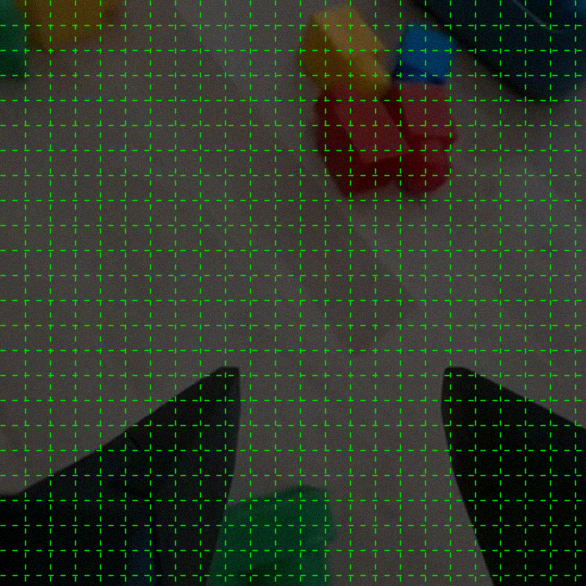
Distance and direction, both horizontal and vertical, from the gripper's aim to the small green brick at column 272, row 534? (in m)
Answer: 0.017 m left and 0.088 m down
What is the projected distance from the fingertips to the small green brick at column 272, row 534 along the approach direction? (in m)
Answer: 0.048 m
